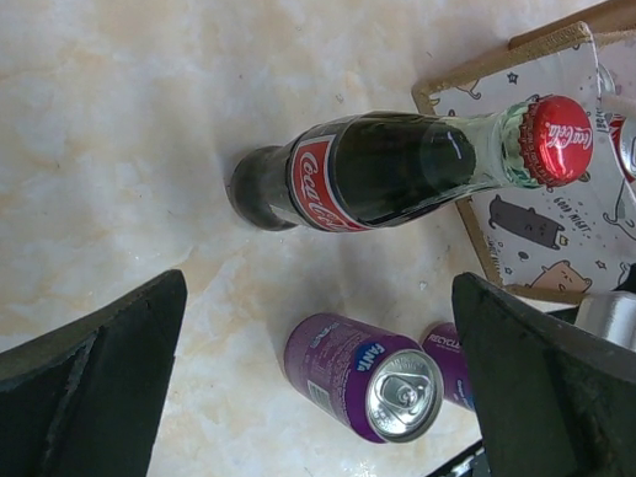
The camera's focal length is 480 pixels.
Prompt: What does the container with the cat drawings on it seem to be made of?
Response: Cardboard, with a printed surface

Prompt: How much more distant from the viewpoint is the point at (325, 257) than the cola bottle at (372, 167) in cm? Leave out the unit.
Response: 18.2

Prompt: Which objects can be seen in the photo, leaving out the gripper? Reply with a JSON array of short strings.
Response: ["Coca-Cola glass bottle", "purple Fanta can", "another purple can, partly hidden", "box with cat drawings", "red and silver can, partly in view"]

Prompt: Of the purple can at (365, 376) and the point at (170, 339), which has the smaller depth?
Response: point at (170, 339)

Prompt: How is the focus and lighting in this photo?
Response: The photo is fairly evenly lit and mostly in focus, with soft shadows and some bright reflections on shiny surfaces.

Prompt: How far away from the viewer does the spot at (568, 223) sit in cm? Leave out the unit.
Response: 36.4

